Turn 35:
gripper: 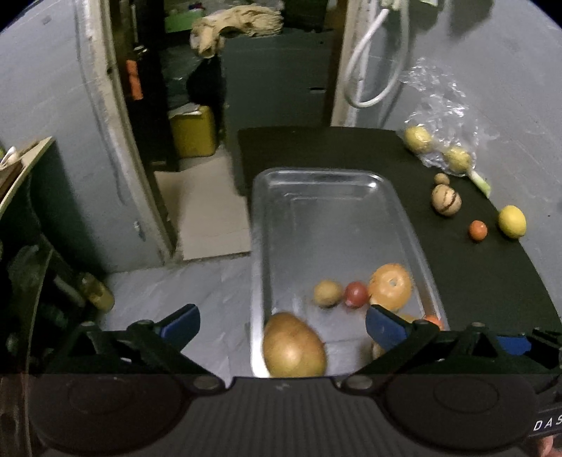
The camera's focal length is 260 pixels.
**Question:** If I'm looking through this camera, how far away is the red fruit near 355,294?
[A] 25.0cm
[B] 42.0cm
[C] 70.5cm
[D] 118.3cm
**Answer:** A

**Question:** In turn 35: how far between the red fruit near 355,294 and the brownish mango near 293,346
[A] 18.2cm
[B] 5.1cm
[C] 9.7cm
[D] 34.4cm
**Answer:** C

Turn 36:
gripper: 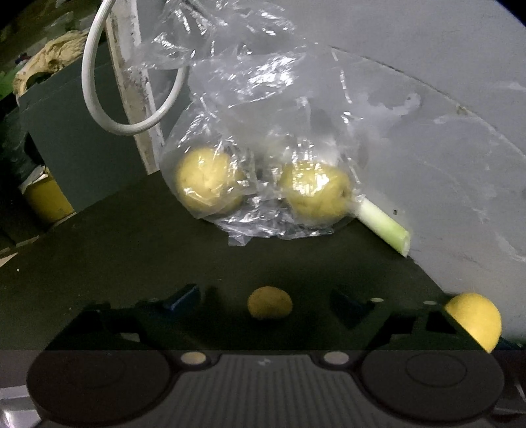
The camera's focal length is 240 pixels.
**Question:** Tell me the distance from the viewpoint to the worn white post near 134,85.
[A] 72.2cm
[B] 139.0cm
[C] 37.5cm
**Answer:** C

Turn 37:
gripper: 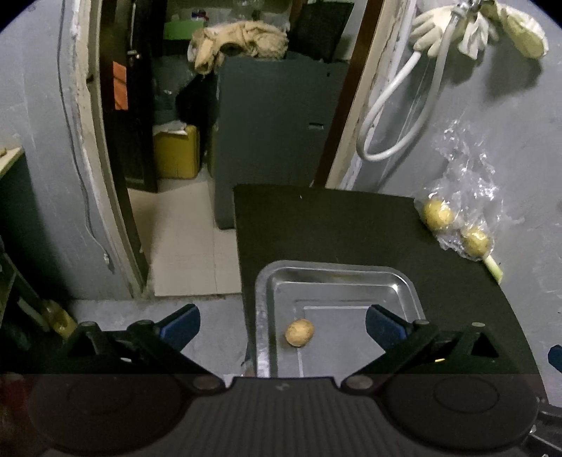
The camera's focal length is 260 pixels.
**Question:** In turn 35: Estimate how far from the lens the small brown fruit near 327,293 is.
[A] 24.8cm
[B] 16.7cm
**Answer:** A

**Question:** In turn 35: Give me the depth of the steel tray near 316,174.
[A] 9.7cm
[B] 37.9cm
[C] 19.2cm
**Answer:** B

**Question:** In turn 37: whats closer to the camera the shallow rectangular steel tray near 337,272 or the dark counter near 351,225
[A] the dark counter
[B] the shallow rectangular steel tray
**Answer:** B

